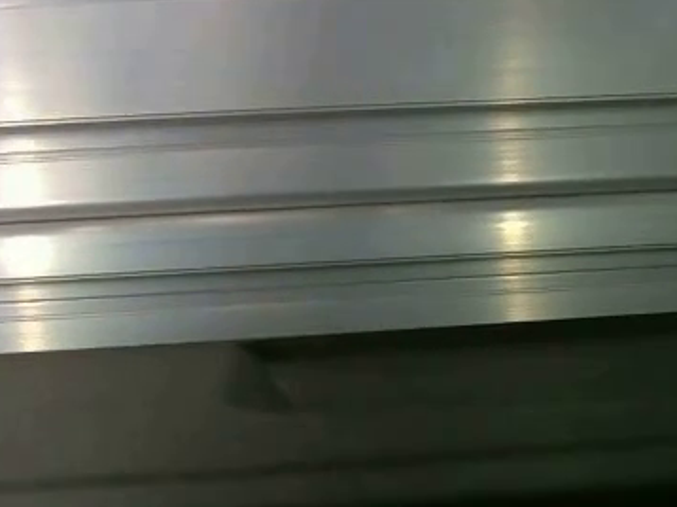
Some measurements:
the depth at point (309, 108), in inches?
7.7 in
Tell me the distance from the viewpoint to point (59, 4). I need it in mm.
188 mm
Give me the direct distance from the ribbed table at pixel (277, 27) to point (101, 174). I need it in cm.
6.0 cm
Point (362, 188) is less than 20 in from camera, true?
yes
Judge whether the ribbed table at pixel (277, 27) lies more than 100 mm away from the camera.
yes
